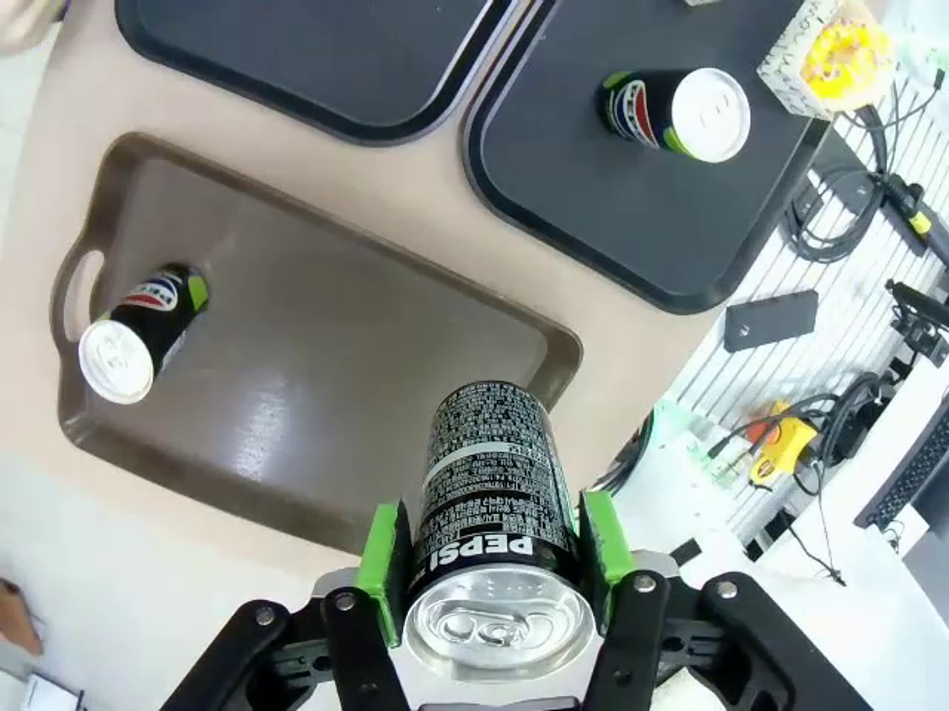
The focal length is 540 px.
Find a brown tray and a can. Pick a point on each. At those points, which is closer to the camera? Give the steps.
Brown tray: at (288, 415), depth ≈ 42.7 cm
Can: at (498, 613), depth ≈ 11.6 cm
Compare the depths: 11.6 < 42.7
Closer: can
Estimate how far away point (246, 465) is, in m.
0.45
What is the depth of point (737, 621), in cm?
8.4
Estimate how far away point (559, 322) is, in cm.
40.0
